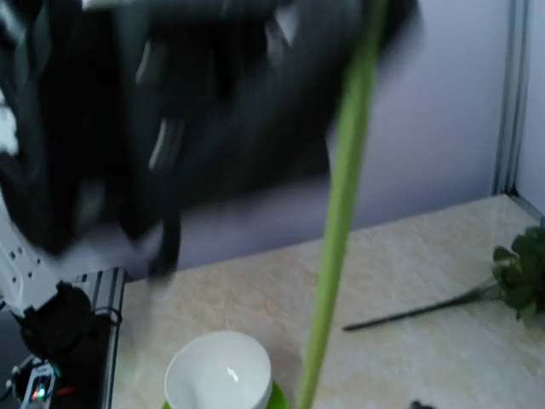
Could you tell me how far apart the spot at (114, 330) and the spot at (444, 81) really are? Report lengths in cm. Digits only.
67
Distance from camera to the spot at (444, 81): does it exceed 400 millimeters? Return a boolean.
true
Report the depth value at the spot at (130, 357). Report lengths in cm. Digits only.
57
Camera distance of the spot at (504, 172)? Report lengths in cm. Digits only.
78
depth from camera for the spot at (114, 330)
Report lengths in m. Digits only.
0.61
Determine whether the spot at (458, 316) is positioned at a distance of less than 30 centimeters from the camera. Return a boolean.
false
